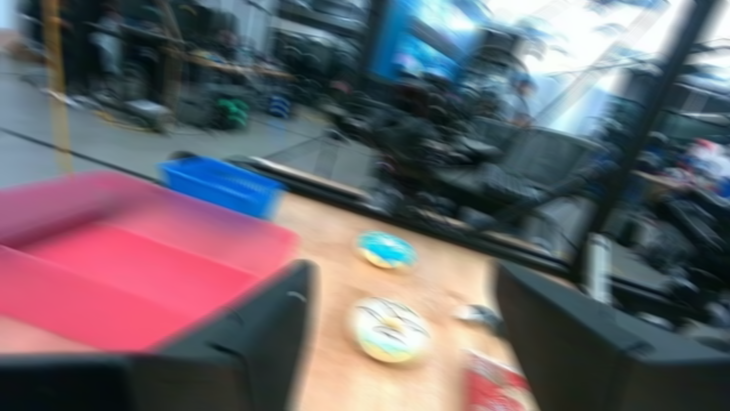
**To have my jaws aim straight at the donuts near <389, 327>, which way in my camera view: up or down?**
down

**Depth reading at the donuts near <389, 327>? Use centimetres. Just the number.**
37.3

